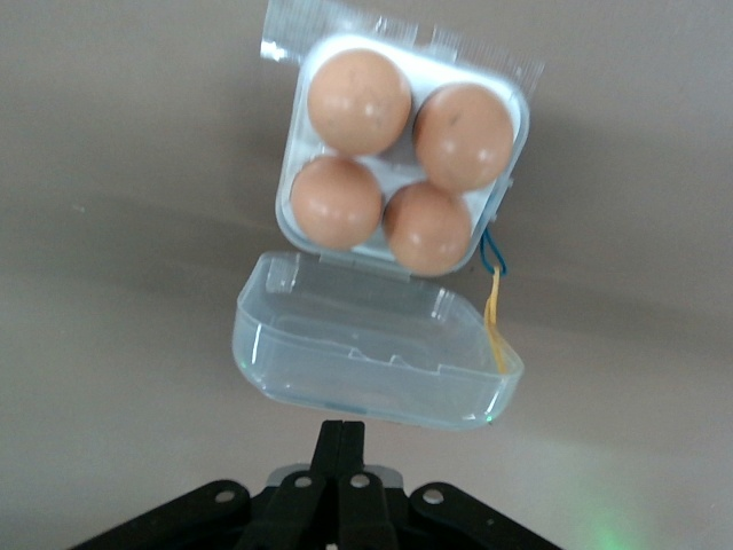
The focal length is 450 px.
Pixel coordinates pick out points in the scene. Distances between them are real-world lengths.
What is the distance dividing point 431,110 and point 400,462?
30.0 centimetres

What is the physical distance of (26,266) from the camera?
0.864 ft

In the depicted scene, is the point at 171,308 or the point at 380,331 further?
the point at 171,308

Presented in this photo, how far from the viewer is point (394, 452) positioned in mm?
375

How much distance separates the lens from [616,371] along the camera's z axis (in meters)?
0.33

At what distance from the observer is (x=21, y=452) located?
0.36 meters

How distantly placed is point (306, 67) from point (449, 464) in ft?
1.10

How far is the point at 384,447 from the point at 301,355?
23.2 cm

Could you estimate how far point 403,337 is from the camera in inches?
8.70

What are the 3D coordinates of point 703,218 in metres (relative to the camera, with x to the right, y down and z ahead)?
(0.199, -0.037, 0.263)

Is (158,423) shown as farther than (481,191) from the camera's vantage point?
Yes

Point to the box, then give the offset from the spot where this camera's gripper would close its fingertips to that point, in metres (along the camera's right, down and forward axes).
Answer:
[517,116], offset (0.082, -0.142, 0.052)

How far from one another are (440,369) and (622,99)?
16.6 cm

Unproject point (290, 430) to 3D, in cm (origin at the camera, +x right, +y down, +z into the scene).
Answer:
(-6.4, 12.0, 35.5)

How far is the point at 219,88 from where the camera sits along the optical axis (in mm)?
214

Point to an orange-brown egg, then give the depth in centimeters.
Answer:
(360, 102), 18.1 centimeters

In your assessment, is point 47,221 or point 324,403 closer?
point 324,403

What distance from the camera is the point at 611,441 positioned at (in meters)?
0.38

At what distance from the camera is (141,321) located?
0.29m
